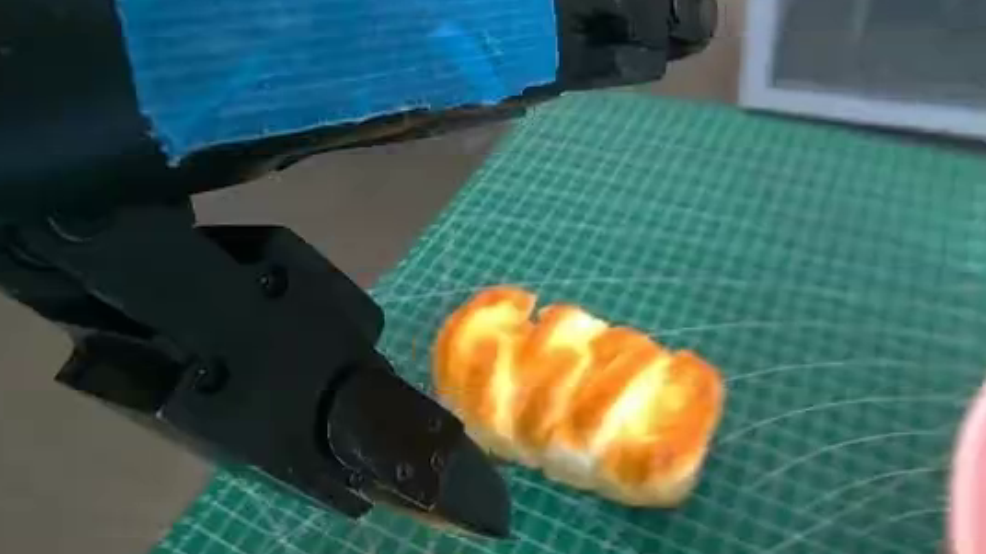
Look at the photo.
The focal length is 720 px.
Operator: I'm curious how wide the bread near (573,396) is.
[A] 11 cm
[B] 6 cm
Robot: [B]
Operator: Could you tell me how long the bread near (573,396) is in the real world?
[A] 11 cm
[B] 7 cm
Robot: [A]
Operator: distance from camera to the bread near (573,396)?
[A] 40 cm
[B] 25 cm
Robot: [B]
